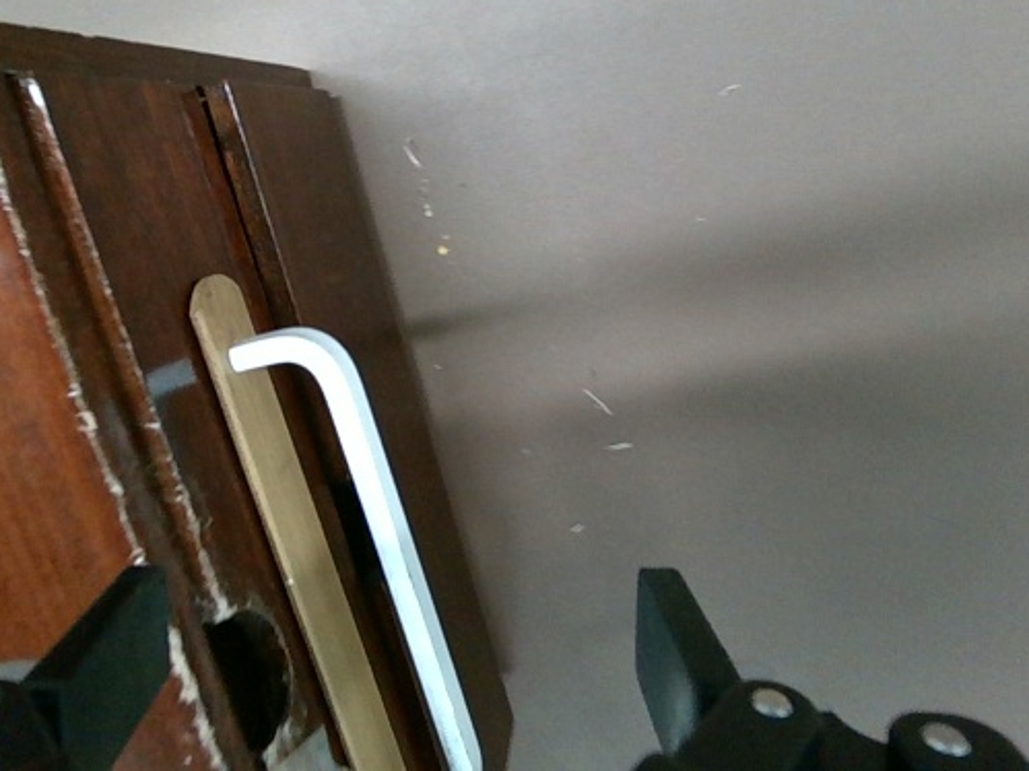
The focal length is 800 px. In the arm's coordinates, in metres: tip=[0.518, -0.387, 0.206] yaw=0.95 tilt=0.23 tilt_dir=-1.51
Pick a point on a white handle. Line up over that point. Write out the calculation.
White handle: pixel (376, 534)
Spot straight below the gripper: (515, 312)
Offset right in the picture ~ -0.021 m
Offset up in the picture ~ -0.019 m
Picture right, in the arm's axes = (cos(yaw), sin(yaw)) = (cos(0.95), sin(0.95)) = (0.582, 0.813)
Picture up, in the arm's axes = (-sin(yaw), cos(yaw)) = (-0.813, 0.582)
Move = offset right * picture right + offset up * picture up = -0.021 * (0.582, 0.813) + (-0.019) * (-0.813, 0.582) = (0.003, -0.028) m
Goal = tip + move = (0.518, -0.387) + (0.003, -0.028) = (0.521, -0.415) m
Length of the move = sqrt(0.003**2 + (-0.028)**2) = 0.028 m
Already lined up (within 0.02 m)? 0.028 >= 0.02, so no
